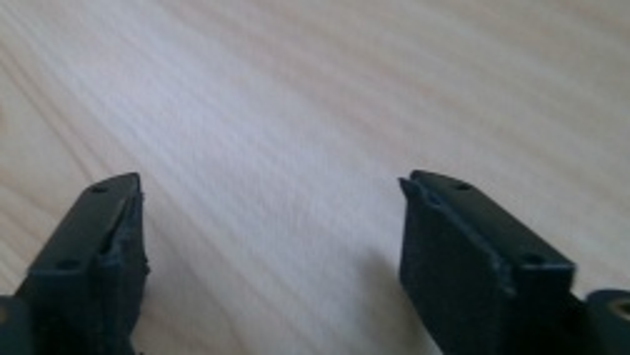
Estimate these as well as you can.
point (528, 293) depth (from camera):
70 millimetres
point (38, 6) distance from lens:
144 millimetres
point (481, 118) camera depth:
146 millimetres
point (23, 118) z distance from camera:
125 millimetres
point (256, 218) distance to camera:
122 millimetres
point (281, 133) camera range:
135 millimetres
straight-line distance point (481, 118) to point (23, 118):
115 millimetres
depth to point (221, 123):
133 millimetres
